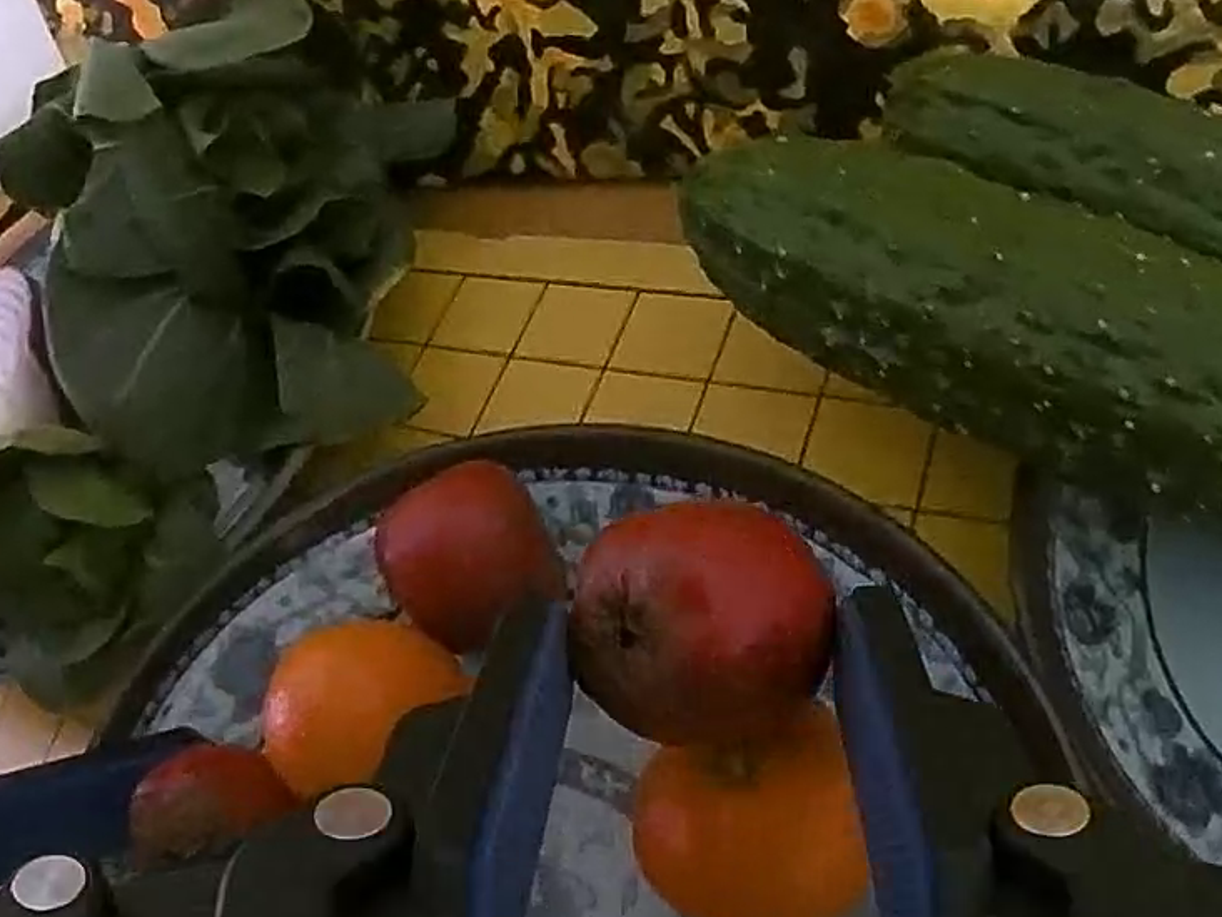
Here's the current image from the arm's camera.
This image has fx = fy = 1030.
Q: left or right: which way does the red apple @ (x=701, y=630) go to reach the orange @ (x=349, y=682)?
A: Left.
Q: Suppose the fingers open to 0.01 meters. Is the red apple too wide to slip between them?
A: Yes.
